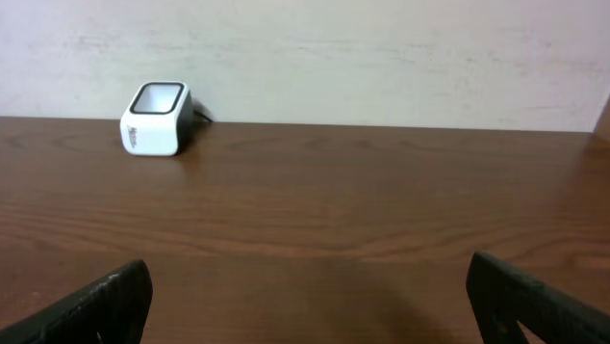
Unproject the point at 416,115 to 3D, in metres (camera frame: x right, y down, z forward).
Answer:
(0.211, -0.108, 0.594)

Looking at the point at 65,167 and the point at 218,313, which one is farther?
the point at 65,167

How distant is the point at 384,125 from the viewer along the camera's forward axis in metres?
0.607

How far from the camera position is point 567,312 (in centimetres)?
6.2

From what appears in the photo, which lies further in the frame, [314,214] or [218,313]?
[314,214]

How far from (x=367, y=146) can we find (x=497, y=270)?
0.458 meters

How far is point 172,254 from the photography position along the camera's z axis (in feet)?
1.046

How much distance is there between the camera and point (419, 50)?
0.535 m

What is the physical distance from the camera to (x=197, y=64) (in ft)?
1.826

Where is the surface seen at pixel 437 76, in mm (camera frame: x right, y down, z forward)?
(236, -170, 557)

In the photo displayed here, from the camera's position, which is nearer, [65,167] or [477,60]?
[65,167]

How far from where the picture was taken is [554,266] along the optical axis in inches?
12.48

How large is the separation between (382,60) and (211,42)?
0.300 m

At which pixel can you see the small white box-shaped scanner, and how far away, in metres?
(157, 120), 0.463 metres

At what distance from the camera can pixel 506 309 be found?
0.080 m

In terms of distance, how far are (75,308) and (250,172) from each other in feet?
1.304

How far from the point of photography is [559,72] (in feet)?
1.797

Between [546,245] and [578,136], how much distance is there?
381mm
